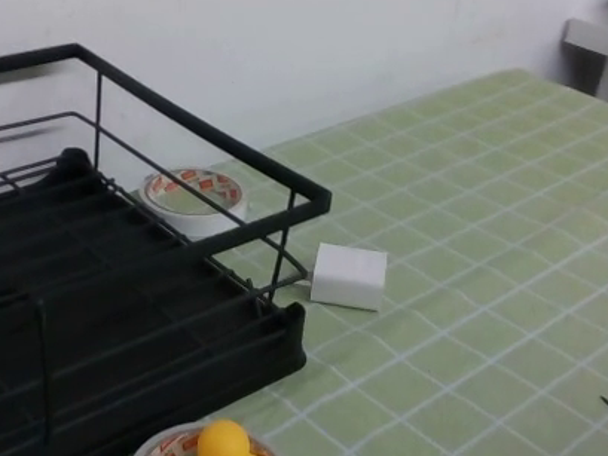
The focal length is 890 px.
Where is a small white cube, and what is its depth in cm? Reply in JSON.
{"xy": [347, 275], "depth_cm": 65.8}
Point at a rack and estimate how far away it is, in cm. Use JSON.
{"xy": [76, 320], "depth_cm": 60.9}
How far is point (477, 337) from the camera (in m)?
0.655
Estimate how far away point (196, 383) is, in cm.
55.6
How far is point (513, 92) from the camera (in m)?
1.069
